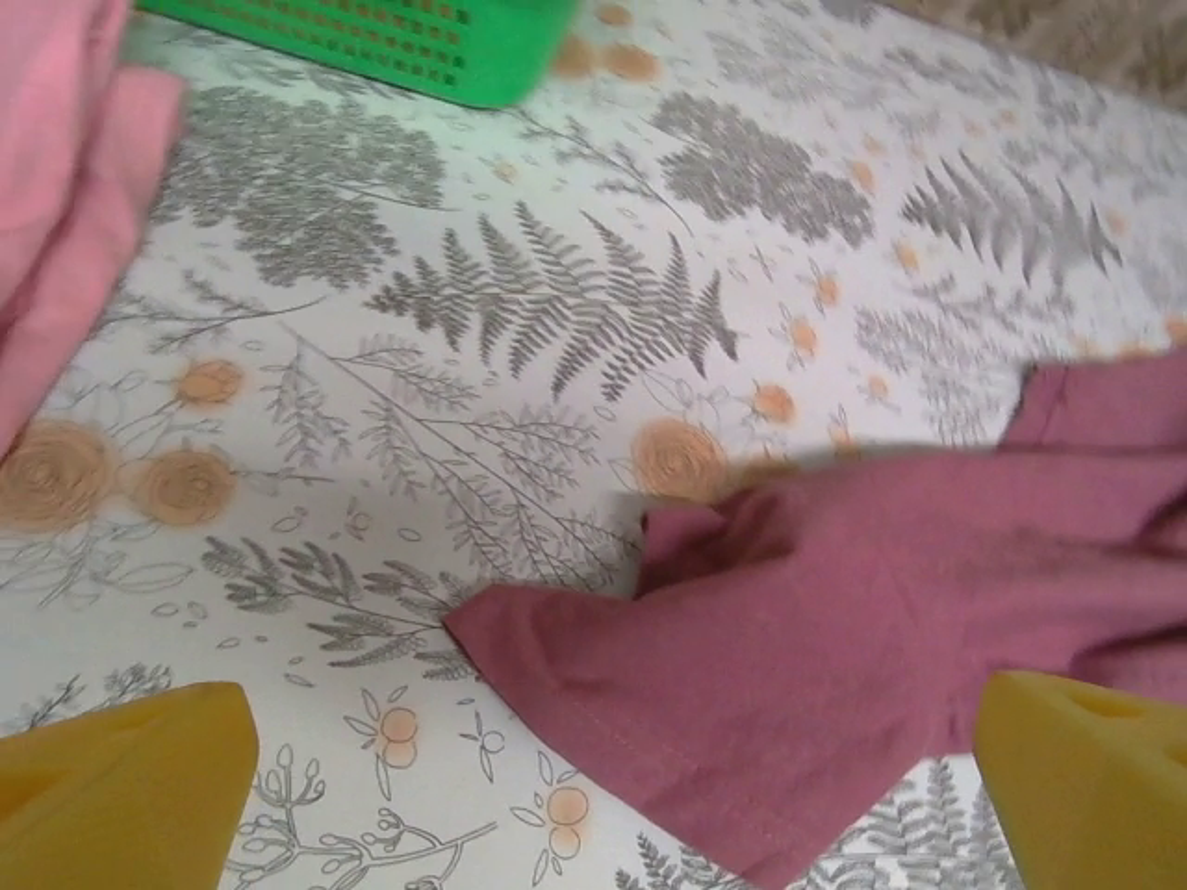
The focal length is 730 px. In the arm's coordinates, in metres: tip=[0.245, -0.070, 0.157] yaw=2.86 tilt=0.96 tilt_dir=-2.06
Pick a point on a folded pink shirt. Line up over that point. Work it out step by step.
Folded pink shirt: pixel (56, 186)
Where the gripper would land: (475, 775)
Offset right in the image ≈ -0.156 m
Offset up in the image ≈ 0.176 m
Image right, in the arm's axes = (cos(yaw), sin(yaw)) = (cos(2.86), sin(2.86)) = (-0.961, 0.278)
Image up, in the arm's axes = (-sin(yaw), cos(yaw)) = (-0.278, -0.961)
Move = offset right × image right + offset up × image up = -0.156 × (-0.961, 0.278) + 0.176 × (-0.278, -0.961) = (0.101, -0.213) m
Target = tip + move = (0.245, -0.070) + (0.101, -0.213) = (0.346, -0.283) m
Length of the move = √(0.101² + (-0.213)²) = 0.236 m
Lined up before the move (within 0.02 m)? 0.236 ≥ 0.02, so no
